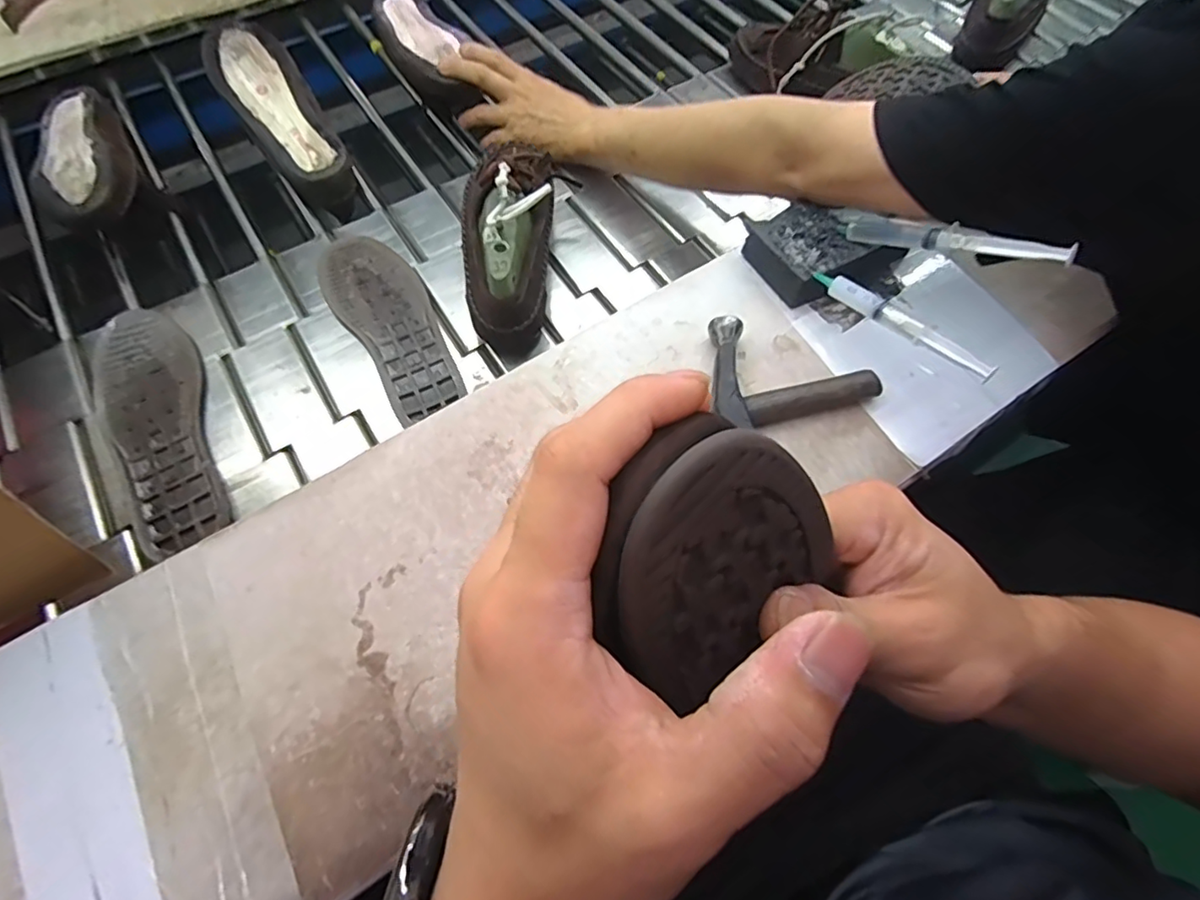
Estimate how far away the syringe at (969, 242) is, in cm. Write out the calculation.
Edge pixels: (841, 224), (1074, 260)
Actual size: about 18.2 cm
Size in the image = sqrt((1074 - 841)^2 + (260 - 224)^2) = 236 px
Focal length: about 580 px
Depth = focal length * actual size / size in the image = 580 * 18.2 / 236 = 44.7 cm
